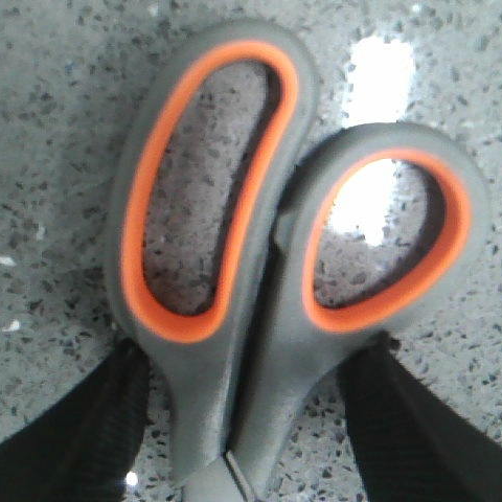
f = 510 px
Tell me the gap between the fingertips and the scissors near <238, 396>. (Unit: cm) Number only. 0.8
